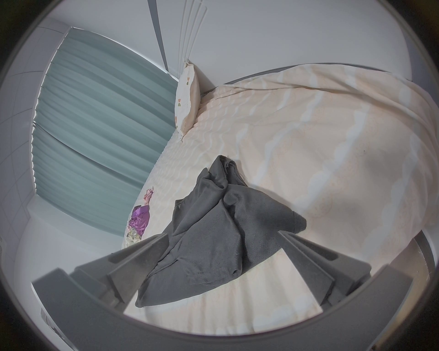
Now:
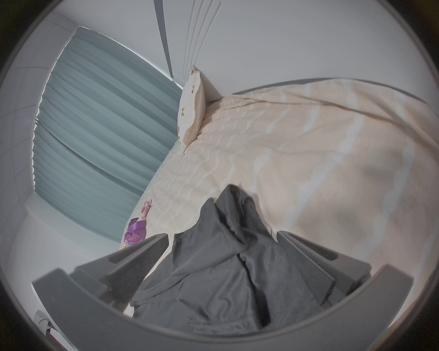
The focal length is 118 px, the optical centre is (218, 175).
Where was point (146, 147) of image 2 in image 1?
[145, 140]
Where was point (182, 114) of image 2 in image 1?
[179, 105]
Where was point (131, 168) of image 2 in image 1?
[132, 161]
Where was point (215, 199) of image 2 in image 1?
[208, 168]
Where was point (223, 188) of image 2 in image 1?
[214, 159]
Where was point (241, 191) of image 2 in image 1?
[228, 159]
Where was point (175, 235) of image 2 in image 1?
[176, 201]
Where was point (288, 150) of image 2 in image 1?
[261, 124]
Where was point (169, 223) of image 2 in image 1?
[170, 200]
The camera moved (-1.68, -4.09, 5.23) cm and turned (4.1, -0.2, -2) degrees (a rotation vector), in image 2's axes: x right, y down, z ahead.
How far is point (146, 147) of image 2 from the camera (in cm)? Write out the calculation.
Match in image 1: (145, 140)
Lens distortion: too large to triangulate
Estimated depth ~ 142.2 cm
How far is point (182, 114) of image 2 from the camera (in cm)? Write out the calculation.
Match in image 1: (179, 105)
Lens distortion: too large to triangulate
Estimated depth ~ 56.5 cm
